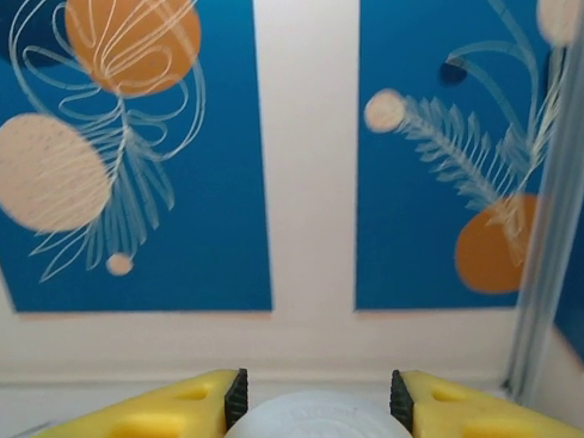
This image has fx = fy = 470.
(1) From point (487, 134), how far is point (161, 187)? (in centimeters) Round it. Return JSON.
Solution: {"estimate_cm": 44}
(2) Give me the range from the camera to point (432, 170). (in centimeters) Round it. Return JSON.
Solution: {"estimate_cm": 62}
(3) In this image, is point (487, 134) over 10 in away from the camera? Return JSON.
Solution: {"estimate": true}
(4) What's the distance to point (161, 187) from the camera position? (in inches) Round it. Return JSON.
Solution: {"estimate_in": 26}
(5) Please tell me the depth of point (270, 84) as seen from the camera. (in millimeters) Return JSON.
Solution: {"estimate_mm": 584}
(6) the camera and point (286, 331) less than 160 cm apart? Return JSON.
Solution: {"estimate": true}
